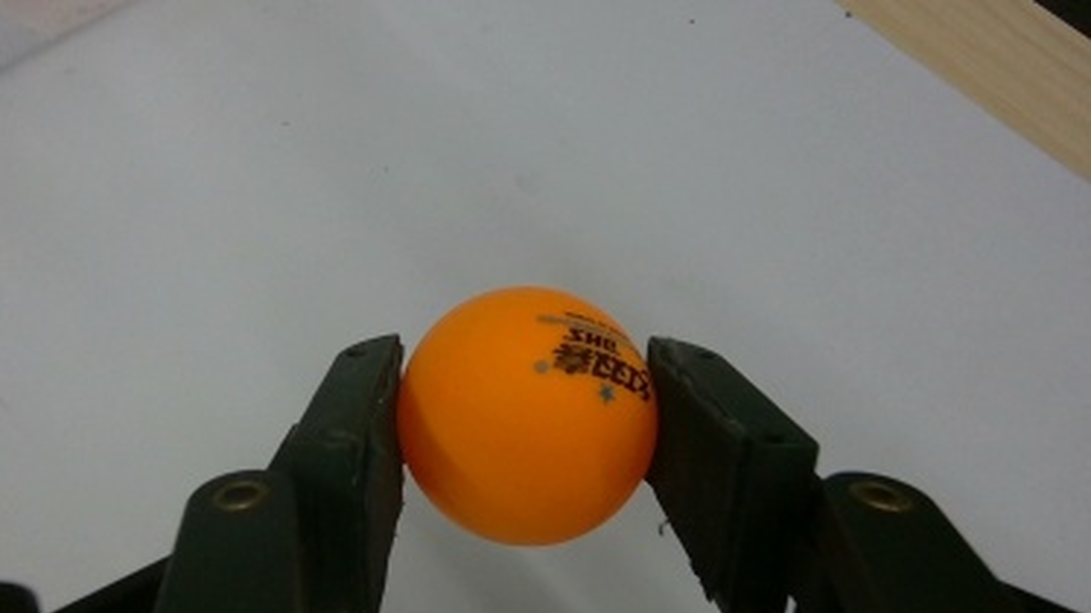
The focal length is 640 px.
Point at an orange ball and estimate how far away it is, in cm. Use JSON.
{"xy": [526, 415], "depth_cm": 7.1}
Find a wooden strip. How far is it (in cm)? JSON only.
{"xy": [993, 45], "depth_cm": 25.1}
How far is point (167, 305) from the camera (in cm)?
18.0
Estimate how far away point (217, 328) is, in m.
0.18
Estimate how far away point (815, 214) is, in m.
0.20
